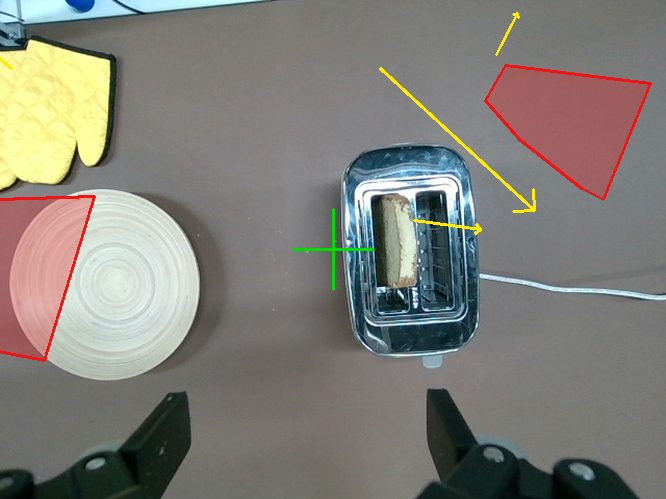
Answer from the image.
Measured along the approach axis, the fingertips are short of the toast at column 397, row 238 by 11.0 inches.
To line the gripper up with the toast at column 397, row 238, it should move 3.2 inches right and 1.6 inches up.
